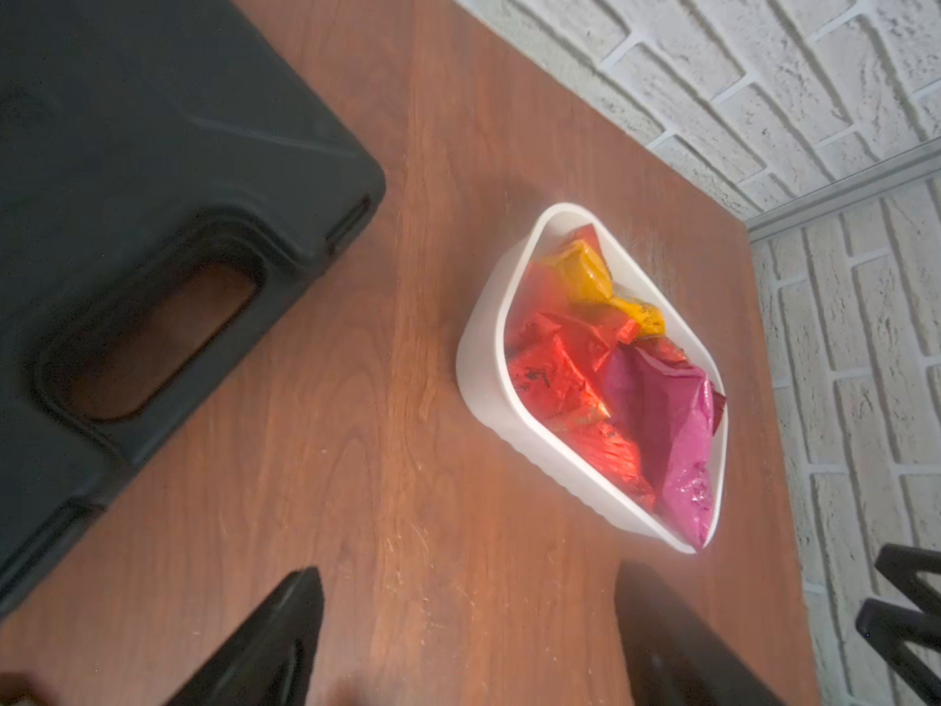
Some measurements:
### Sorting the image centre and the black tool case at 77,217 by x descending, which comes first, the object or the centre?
the centre

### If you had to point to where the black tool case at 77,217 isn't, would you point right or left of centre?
right

